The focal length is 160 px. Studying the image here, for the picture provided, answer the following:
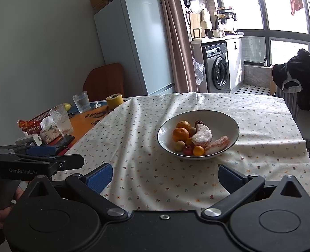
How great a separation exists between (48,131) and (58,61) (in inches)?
35.58

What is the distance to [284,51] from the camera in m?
1.903

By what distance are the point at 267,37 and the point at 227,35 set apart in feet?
2.530

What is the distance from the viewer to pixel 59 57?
1.191m

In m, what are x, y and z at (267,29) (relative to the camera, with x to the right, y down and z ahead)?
(1.813, -1.596, 1.880)

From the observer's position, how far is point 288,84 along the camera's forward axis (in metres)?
0.916

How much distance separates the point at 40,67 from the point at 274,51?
3224mm

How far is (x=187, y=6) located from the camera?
1.465 meters

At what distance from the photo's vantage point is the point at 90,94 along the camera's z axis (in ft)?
4.623

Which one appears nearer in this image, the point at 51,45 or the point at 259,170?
the point at 259,170

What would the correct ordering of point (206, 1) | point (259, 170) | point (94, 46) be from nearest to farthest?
1. point (259, 170)
2. point (94, 46)
3. point (206, 1)

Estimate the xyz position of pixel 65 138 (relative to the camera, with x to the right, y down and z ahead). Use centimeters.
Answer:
(-36.7, 5.1, 60.2)

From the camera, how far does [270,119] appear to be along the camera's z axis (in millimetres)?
418

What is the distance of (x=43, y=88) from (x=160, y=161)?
1309 mm

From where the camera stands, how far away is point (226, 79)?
6.821 ft

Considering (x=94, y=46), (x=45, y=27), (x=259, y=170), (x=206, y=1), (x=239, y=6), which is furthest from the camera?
(x=206, y=1)

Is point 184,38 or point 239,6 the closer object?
point 184,38

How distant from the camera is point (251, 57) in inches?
95.72

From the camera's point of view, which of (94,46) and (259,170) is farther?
(94,46)

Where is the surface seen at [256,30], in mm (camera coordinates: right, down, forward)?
(1692, -1623, 2036)

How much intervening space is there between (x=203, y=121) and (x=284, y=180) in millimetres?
410

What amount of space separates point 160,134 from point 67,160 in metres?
0.278

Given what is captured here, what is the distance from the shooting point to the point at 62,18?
1.083 meters
